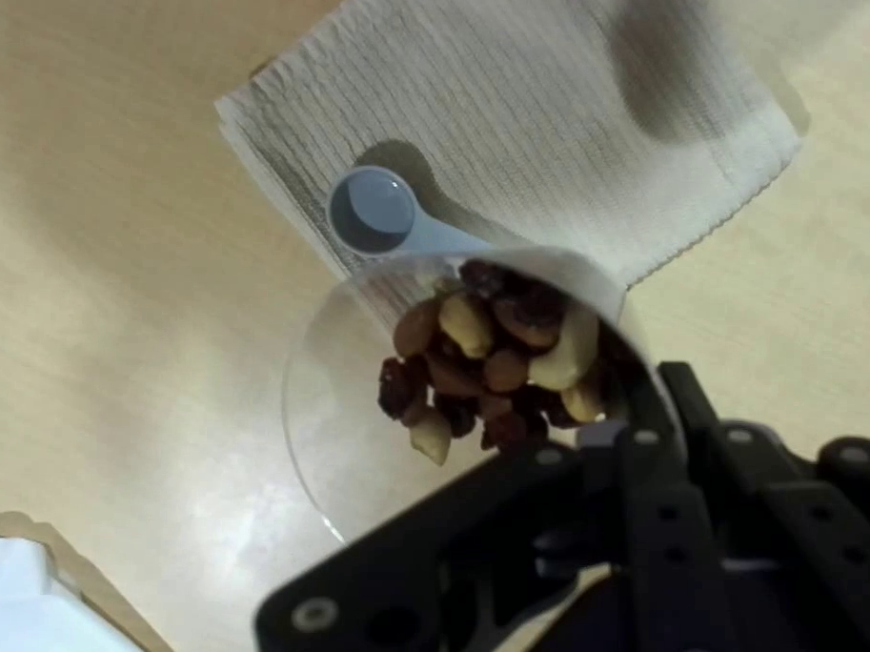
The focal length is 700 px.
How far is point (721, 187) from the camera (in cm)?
34.6
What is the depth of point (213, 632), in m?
0.410
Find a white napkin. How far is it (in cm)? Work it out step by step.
Pixel: (576, 120)
Endpoints: (230, 142), (799, 142)
Size in pixels = 799 - 230 = 569 px
True size ~ 27.3 cm
Depth = focal length * true size / size in pixels = 700 * 27.3 / 569 = 33.6 cm
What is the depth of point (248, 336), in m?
0.370
